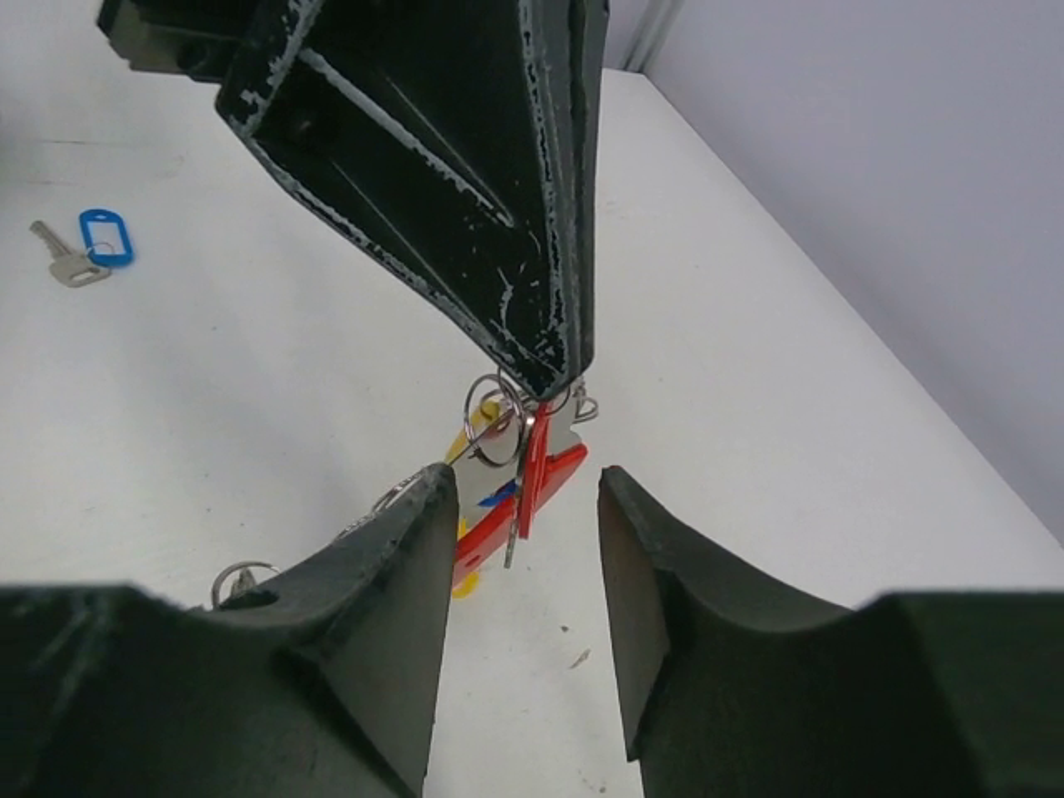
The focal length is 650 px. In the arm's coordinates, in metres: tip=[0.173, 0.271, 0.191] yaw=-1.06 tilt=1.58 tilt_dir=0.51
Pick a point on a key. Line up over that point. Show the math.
Key: at (72, 266)
Spot straight below the gripper: (385, 696)
Offset right in the image: about -0.200 m
Offset up in the image: about 0.198 m
Image right, in the arm's axes = (cos(yaw), sin(yaw)) = (cos(-1.06), sin(-1.06)) = (0.489, -0.872)
Image up, in the arm's axes = (-sin(yaw), cos(yaw)) = (0.872, 0.489)
Move = offset right * image right + offset up * image up = -0.200 * (0.489, -0.872) + 0.198 * (0.872, 0.489) = (0.075, 0.271) m
New position = tip + move = (0.173, 0.271) + (0.075, 0.271) = (0.248, 0.542) m
Distance to move = sqrt(0.075^2 + 0.271^2) = 0.281 m
Lined up before moving (within 0.02 m)? 0.281 >= 0.02, so no
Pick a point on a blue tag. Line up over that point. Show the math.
Blue tag: at (105, 236)
Spot straight below the gripper: (385, 696)
Offset right in the image: about -0.196 m
Offset up in the image: about 0.228 m
Image right, in the arm's axes = (cos(yaw), sin(yaw)) = (cos(-1.06), sin(-1.06)) = (0.489, -0.872)
Image up, in the arm's axes = (-sin(yaw), cos(yaw)) = (0.872, 0.489)
Move = offset right * image right + offset up * image up = -0.196 * (0.489, -0.872) + 0.228 * (0.872, 0.489) = (0.103, 0.282) m
New position = tip + move = (0.173, 0.271) + (0.103, 0.282) = (0.276, 0.553) m
Distance to move = sqrt(0.103^2 + 0.282^2) = 0.300 m
Lined up before moving (within 0.02 m)? 0.300 >= 0.02, so no
